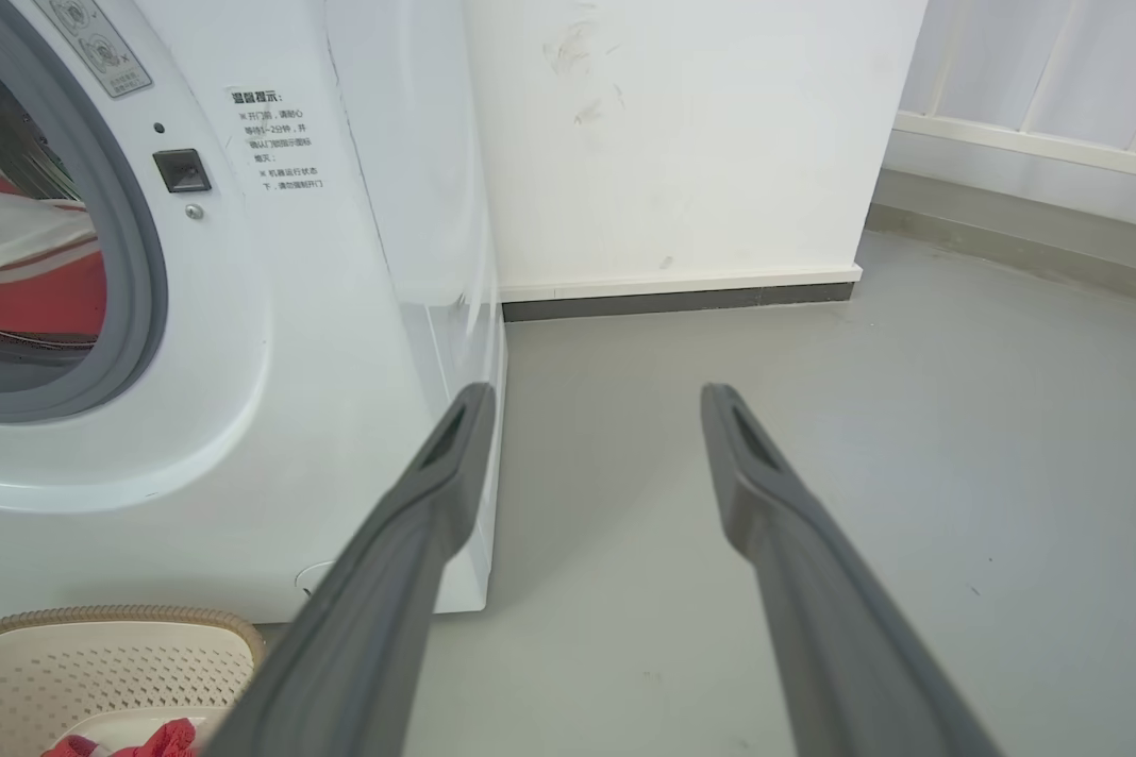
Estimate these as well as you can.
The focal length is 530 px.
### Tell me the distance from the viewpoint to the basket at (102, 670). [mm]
Around 454 mm.

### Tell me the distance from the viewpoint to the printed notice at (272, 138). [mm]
Around 252 mm.

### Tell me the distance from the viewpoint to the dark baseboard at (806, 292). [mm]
Around 1015 mm.

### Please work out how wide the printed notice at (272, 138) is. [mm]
About 35 mm, judging by the image.

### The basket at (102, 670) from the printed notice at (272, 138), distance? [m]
Somewhere around 0.527 m.

